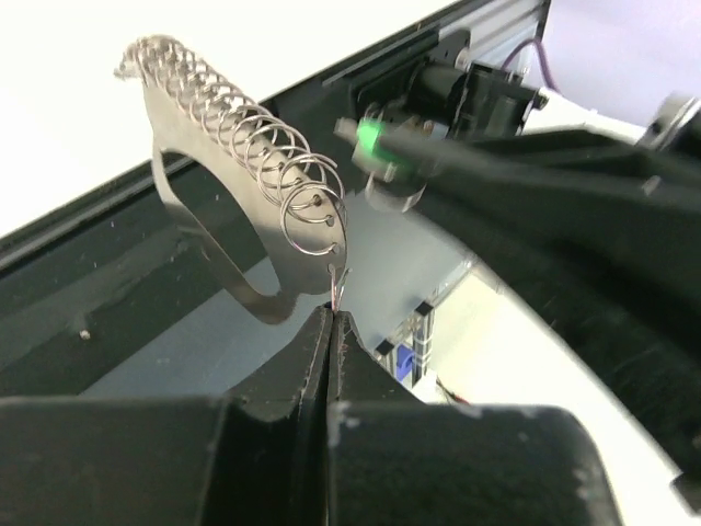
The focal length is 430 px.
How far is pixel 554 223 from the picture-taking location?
0.361 ft

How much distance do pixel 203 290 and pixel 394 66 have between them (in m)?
0.306

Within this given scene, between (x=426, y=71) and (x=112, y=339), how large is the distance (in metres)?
0.413

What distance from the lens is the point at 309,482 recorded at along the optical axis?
63mm

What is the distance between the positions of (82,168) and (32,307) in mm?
109

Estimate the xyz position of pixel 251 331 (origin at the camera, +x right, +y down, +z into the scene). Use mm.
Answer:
(-114, 75, 509)

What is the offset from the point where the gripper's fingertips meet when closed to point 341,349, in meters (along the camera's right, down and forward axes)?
(0.003, 0.002, -0.045)

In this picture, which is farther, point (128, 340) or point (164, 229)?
point (128, 340)

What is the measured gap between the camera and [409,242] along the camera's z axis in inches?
27.24

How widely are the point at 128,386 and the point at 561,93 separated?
2.402 feet

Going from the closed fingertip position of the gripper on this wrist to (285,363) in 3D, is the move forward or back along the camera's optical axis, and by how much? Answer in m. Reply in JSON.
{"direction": "back", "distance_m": 0.054}

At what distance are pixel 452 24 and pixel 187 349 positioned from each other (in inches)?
18.52

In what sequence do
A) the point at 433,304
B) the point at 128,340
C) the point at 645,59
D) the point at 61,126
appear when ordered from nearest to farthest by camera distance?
the point at 61,126 → the point at 128,340 → the point at 645,59 → the point at 433,304

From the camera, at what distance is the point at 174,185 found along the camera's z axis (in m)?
0.346

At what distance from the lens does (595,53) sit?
24.29 inches

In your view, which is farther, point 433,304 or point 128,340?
point 433,304

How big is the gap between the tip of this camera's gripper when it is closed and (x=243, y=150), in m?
0.074

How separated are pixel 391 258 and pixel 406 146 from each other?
21.53 inches

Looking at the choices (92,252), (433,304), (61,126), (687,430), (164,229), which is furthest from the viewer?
(433,304)

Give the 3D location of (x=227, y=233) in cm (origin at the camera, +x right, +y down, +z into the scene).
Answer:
(-11.4, -3.2, 40.8)

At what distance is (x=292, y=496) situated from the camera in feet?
0.205

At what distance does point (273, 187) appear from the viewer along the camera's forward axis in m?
0.161

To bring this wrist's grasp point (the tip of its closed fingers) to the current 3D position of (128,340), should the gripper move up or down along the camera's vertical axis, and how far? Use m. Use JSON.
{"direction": "down", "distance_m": 0.048}

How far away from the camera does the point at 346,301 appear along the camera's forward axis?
0.639m

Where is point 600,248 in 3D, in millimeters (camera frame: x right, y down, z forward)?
(62, -5, 104)

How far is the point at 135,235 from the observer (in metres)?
0.341

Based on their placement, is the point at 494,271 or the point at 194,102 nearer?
the point at 494,271
